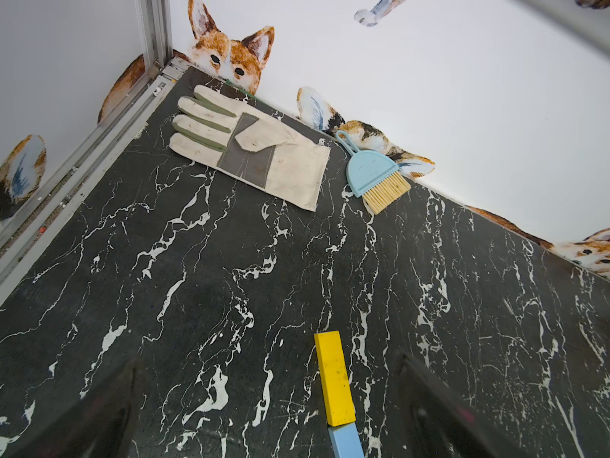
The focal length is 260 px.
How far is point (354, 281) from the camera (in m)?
0.374
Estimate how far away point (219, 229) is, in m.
0.351
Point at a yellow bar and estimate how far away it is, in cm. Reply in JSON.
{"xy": [334, 377], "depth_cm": 30.0}
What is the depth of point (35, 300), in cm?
26.7
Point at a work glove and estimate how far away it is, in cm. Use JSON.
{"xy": [227, 136], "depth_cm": 40.6}
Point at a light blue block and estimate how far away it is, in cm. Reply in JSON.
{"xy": [344, 436], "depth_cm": 27.9}
